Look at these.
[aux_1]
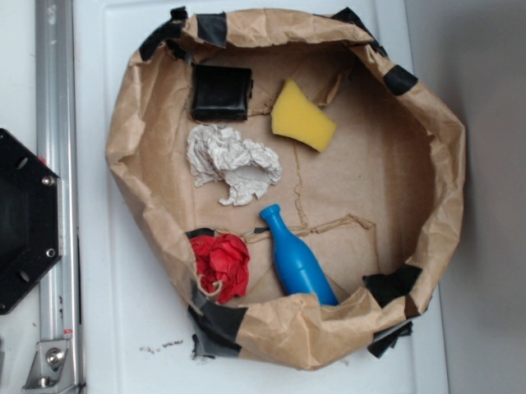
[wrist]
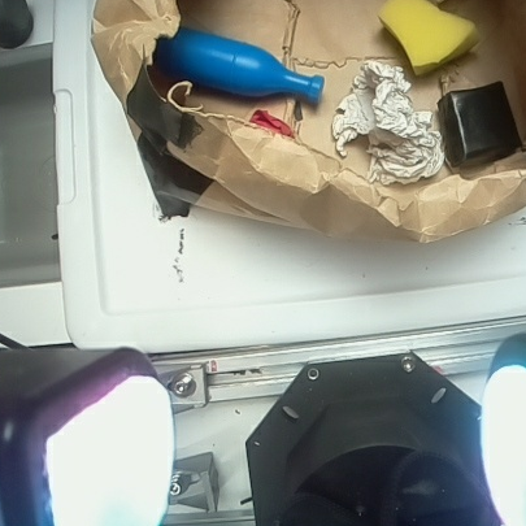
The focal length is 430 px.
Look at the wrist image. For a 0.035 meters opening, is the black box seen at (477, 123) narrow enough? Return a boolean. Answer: False
